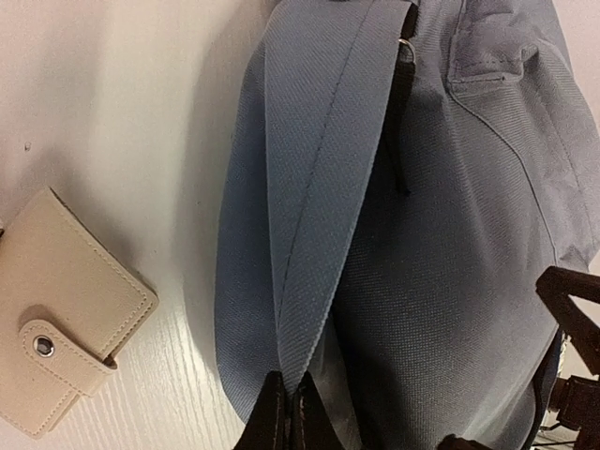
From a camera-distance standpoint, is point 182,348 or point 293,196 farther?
point 182,348

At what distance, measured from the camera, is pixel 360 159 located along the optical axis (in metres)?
0.08

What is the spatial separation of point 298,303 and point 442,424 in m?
0.12

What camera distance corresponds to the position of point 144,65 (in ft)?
0.47

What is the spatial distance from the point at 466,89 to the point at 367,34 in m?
0.08

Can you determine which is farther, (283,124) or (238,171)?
(238,171)

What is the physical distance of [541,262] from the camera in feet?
0.56

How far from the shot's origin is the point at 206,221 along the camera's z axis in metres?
0.16

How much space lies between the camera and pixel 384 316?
130 mm

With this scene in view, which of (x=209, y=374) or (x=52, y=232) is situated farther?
(x=209, y=374)

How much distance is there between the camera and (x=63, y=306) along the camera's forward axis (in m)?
0.11

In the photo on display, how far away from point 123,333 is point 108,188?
0.07 m

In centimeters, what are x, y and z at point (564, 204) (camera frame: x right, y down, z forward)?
(20.6, -1.1, 18.0)

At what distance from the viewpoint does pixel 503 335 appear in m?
0.15

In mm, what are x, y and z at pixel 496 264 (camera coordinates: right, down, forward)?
(110, 24, 147)

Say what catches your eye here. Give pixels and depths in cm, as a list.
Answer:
- student bag (319,187): 8.8 cm
- beige snap wallet (55,323): 10.7 cm
- white table (159,112): 14.8 cm

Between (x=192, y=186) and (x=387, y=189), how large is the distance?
0.10m

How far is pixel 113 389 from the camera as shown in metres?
0.13
